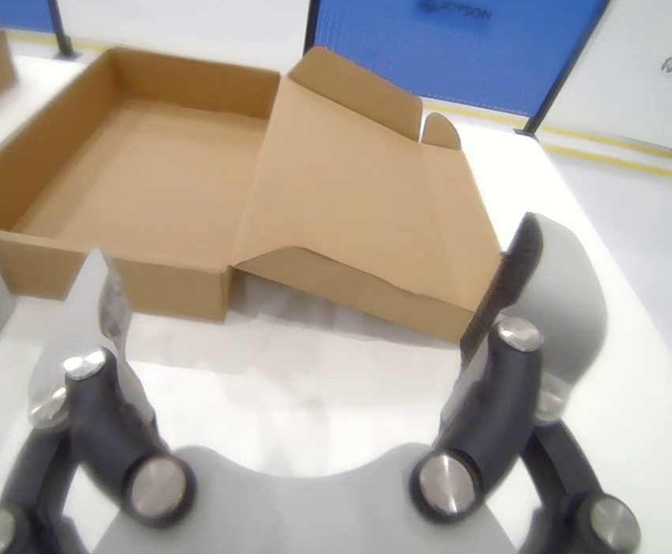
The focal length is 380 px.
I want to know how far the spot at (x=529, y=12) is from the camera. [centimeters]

About 192.9 cm

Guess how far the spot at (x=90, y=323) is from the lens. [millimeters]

About 89 mm

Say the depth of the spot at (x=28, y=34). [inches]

About 79.9 in

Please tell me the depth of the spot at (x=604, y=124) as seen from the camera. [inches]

About 97.8 in

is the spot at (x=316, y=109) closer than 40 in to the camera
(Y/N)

Y

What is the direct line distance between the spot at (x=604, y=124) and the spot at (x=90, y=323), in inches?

About 126.0 in

